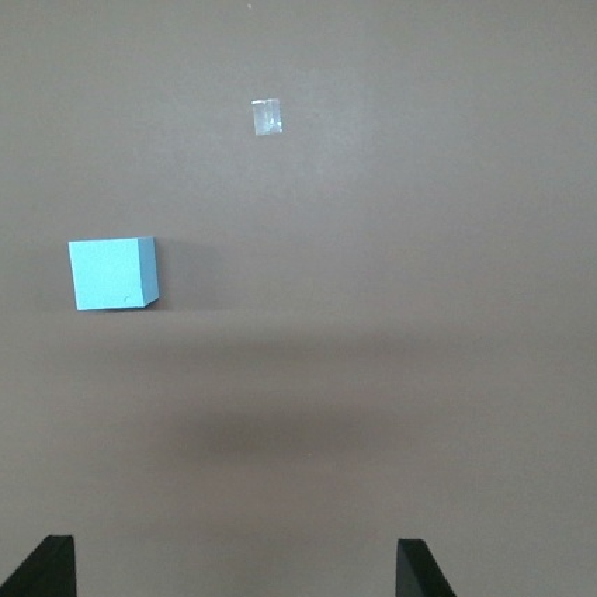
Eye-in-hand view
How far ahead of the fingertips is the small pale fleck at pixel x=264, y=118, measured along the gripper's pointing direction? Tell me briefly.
About 347 mm along the axis.

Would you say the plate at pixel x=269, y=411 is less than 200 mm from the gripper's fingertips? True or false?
I can't see the plate here.

